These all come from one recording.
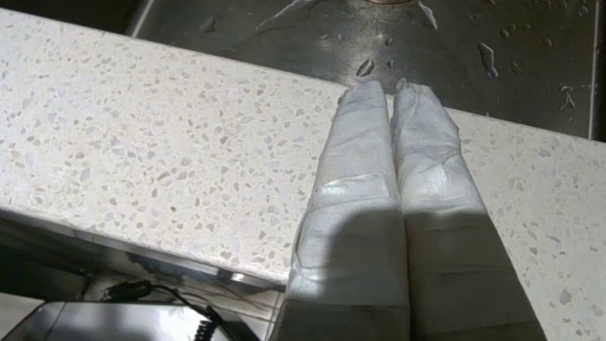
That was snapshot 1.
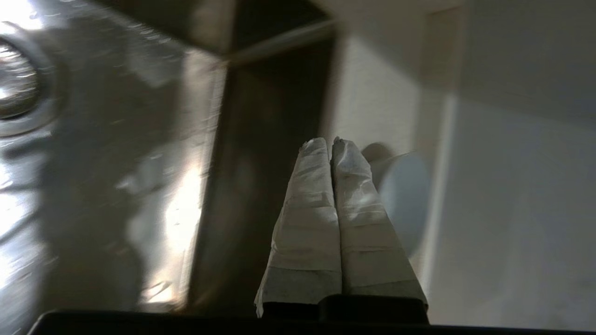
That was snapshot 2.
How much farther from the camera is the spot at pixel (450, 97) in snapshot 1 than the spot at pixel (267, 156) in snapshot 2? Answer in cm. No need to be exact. 13 centimetres
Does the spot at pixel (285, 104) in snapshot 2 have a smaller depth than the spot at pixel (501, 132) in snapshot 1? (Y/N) N
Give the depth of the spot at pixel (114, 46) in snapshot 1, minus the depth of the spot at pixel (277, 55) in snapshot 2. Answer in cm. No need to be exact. -12 centimetres
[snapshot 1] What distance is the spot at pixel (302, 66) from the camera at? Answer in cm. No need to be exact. 52 centimetres
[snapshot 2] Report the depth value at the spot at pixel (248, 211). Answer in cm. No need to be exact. 39 centimetres
